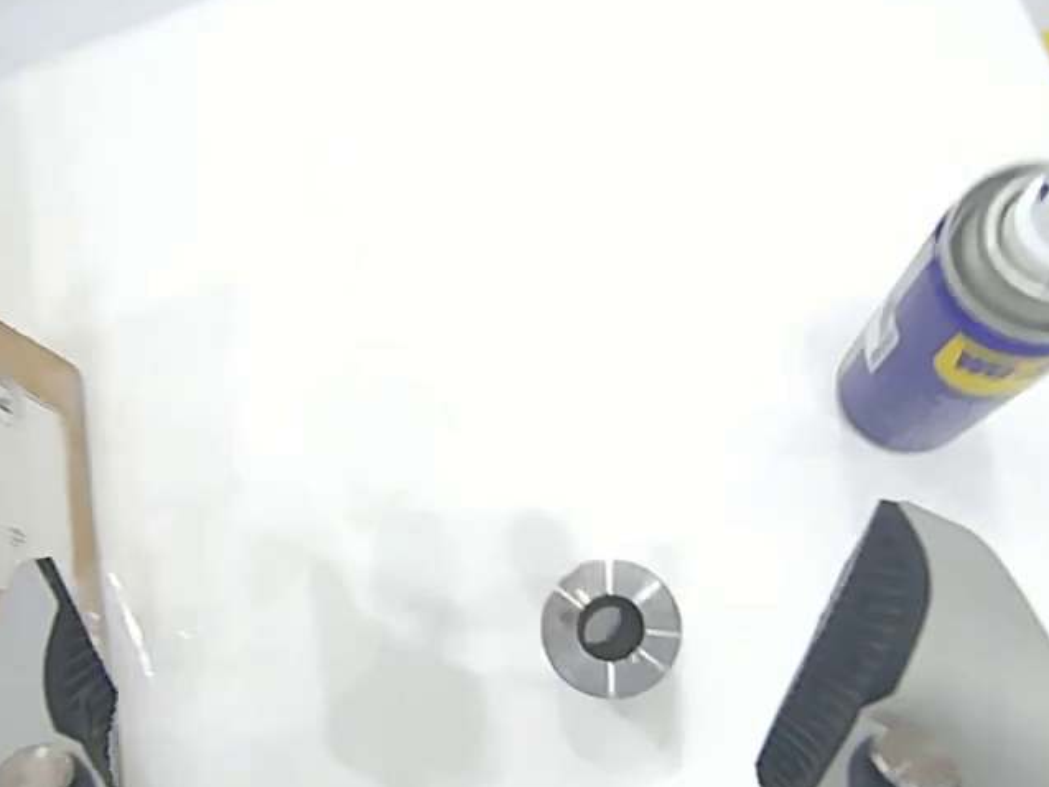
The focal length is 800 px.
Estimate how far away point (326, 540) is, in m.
0.288
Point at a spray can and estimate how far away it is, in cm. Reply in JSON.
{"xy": [1030, 265], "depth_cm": 16.0}
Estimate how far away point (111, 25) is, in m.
1.200
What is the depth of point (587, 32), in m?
0.305
